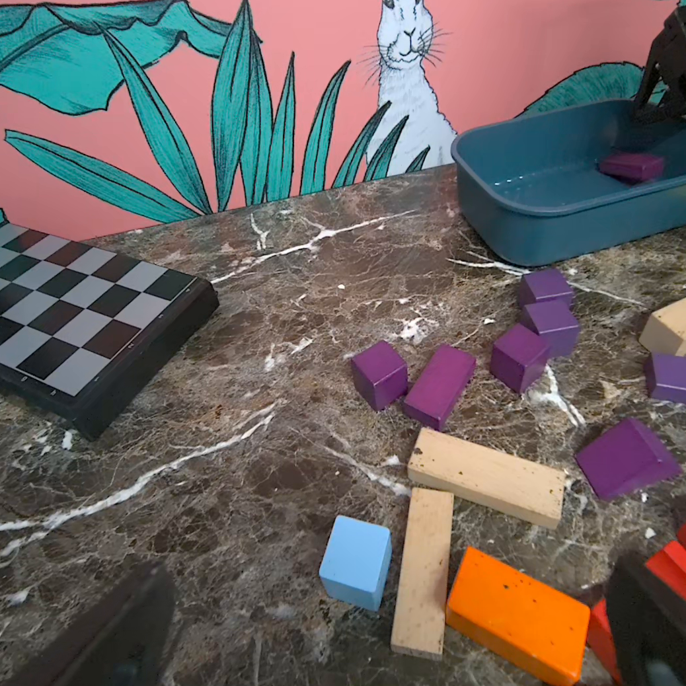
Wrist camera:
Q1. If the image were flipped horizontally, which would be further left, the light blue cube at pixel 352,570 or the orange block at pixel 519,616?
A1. the orange block

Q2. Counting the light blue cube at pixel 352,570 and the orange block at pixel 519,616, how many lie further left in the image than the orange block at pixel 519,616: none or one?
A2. one

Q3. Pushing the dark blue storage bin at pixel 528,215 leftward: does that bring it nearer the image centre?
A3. yes

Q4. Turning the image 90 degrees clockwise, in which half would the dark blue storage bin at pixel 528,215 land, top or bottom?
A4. bottom

